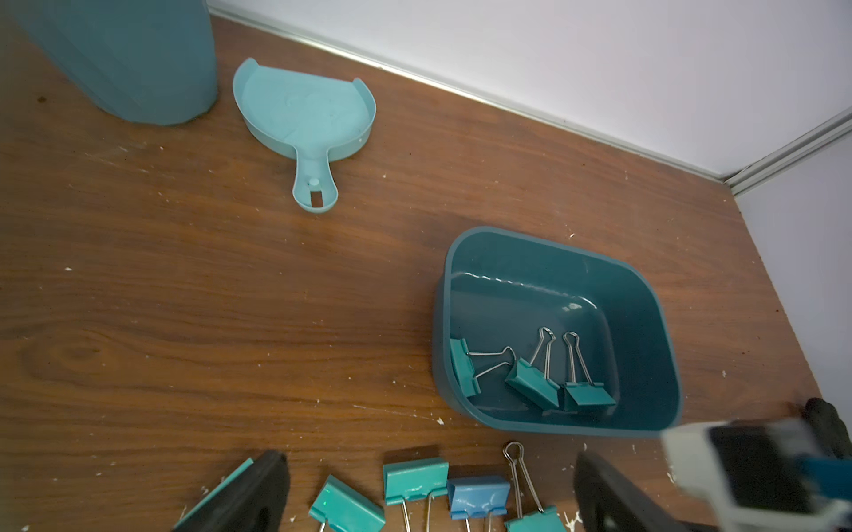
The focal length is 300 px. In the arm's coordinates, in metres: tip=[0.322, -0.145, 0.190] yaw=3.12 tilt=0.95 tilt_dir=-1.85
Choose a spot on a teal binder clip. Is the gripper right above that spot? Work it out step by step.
Teal binder clip: at (415, 481)
Spot straight below the gripper: (354, 440)
Error right in the picture ≈ 0.049 m
Error up in the picture ≈ -0.028 m
Picture right, in the arm's axes = (cos(yaw), sin(yaw)) = (cos(3.12), sin(3.12)) = (-1.000, 0.022)
Picture up, in the arm's axes = (-sin(yaw), cos(yaw)) = (-0.022, -1.000)
Move = error right · picture right + error up · picture up = 0.049 · (-1.000, 0.022) + (-0.028) · (-0.022, -1.000) = (-0.048, 0.029) m
Target = tip + move = (0.322, -0.145) + (-0.048, 0.029) = (0.274, -0.116) m
Length of the move = √((-0.048)² + 0.029²) = 0.056 m
Lined up (within 0.02 m)? 0.056 ≥ 0.02, so no
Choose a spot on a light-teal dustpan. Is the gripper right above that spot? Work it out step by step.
Light-teal dustpan: at (309, 115)
Spot straight below the gripper: (354, 440)
Error right in the picture ≈ -0.082 m
Error up in the picture ≈ 0.310 m
Picture right, in the arm's axes = (cos(yaw), sin(yaw)) = (cos(3.12), sin(3.12)) = (-1.000, 0.022)
Picture up, in the arm's axes = (-sin(yaw), cos(yaw)) = (-0.022, -1.000)
Move = error right · picture right + error up · picture up = -0.082 · (-1.000, 0.022) + 0.310 · (-0.022, -1.000) = (0.075, -0.312) m
Target = tip + move = (0.322, -0.145) + (0.075, -0.312) = (0.397, -0.457) m
Length of the move = √(0.075² + (-0.312)²) = 0.321 m
Lined up (within 0.02 m)? 0.321 ≥ 0.02, so no
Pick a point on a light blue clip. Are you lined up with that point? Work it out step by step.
Light blue clip: at (477, 495)
Spot straight below the gripper: (354, 440)
Error right in the picture ≈ 0.103 m
Error up in the picture ≈ -0.040 m
Picture right, in the arm's axes = (cos(yaw), sin(yaw)) = (cos(3.12), sin(3.12)) = (-1.000, 0.022)
Picture up, in the arm's axes = (-sin(yaw), cos(yaw)) = (-0.022, -1.000)
Move = error right · picture right + error up · picture up = 0.103 · (-1.000, 0.022) + (-0.040) · (-0.022, -1.000) = (-0.102, 0.042) m
Target = tip + move = (0.322, -0.145) + (-0.102, 0.042) = (0.220, -0.103) m
Length of the move = √((-0.102)² + 0.042²) = 0.110 m
Lined up (within 0.02 m)? 0.110 ≥ 0.02, so no
